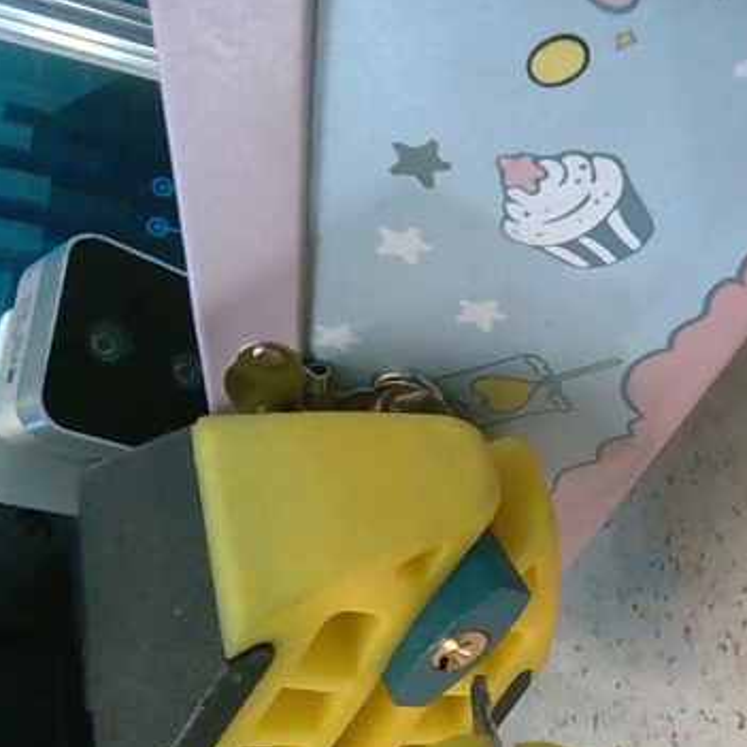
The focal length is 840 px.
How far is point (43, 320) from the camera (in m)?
0.157
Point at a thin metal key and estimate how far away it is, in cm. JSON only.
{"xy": [482, 707], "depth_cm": 12.5}
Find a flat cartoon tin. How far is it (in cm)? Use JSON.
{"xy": [516, 86], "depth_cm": 7.1}
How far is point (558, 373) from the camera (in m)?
0.107
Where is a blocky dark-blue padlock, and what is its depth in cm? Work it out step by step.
Location: (447, 607)
Opposite edges: (398, 703), (512, 563)
Apparent span = sqrt((512 - 398)**2 + (703 - 563)**2) = 181 px
Actual span ~ 2.5 cm
Distance from the camera = focal length * actual span / apparent span = 840 * 2.5 / 181 = 11.6 cm
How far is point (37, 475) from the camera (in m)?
0.163
